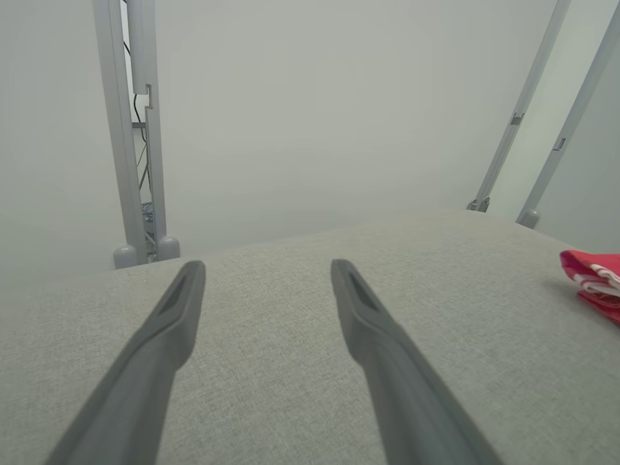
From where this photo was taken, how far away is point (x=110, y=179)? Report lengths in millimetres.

478 mm

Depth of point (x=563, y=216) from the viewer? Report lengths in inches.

38.4 in

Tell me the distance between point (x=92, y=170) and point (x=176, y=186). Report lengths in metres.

0.137 m

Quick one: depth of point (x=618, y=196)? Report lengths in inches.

33.8 in

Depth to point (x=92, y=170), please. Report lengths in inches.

18.1 in

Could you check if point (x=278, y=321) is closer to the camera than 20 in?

Yep

